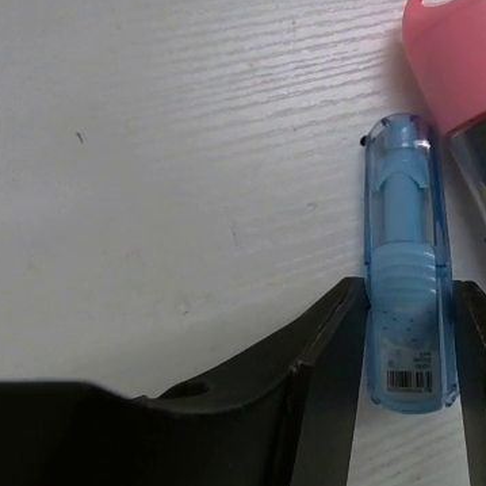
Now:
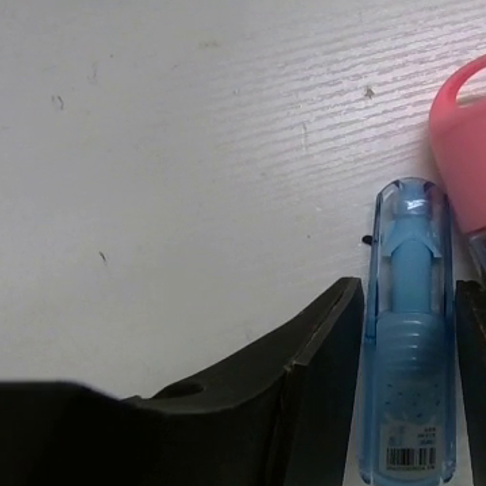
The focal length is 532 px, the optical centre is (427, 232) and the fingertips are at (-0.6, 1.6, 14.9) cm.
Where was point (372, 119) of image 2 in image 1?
[360, 20]
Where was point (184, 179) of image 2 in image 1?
[169, 64]
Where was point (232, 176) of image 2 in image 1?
[218, 65]
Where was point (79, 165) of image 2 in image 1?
[55, 42]
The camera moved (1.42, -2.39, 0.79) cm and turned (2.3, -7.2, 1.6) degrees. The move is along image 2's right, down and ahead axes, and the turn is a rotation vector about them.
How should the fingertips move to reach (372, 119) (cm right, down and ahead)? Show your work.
In image 1: (360, 20)
Lens distortion: small
Without the rotation = (360, 20) rotated by (-2.3, 7.2, -1.6) degrees = (422, 47)
Disparity in y = 47 - 119 = -72 px
Pixels from centre = 47 - 232 = -185 px
Depth = (focal length * move down - pixels from centre * move ahead) / disparity = (532 * (-2.39) - (-185) * 0.79) / (-72) = (-1271.48 - (-146.15)) / (-72) = -1125.33 / (-72) = 15.6 cm
Right of the camera = (x - centre x) * depth / focal length = (372 - 427) * 15.6 / 532 = -1.6 cm
Down from the camera = (y - centre y) * depth / focal length = (119 - 232) * 15.6 / 532 = -3.3 cm
Offset = (right, down, depth) - fingertips = (-1.6, -3.3, 15.6) - (-0.6, 1.6, 14.9) = (-1.0, -4.9, 0.7) cm
Between the fingers? no
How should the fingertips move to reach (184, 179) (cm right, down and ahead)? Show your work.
In image 1: (169, 64)
Lens distortion: small
Without the rotation = (169, 64) rotated by (-2.3, 7.2, -1.6) degrees = (246, 101)
Disparity in y = 101 - 179 = -78 px
Pixels from centre = 101 - 232 = -131 px
Depth = (focal length * move down - pixels from centre * move ahead) / disparity = (532 * (-2.39) - (-131) * 0.79) / (-78) = (-1271.48 - (-103.49)) / (-78) = -1167.99 / (-78) = 15.0 cm
Right of the camera = (x - centre x) * depth / focal length = (184 - 427) * 15.0 / 532 = -6.9 cm
Down from the camera = (y - centre y) * depth / focal length = (179 - 232) * 15.0 / 532 = -1.5 cm
Offset = (right, down, depth) - fingertips = (-6.9, -1.5, 15.0) - (-0.6, 1.6, 14.9) = (-6.3, -3.1, 0.1) cm
Between the fingers? no
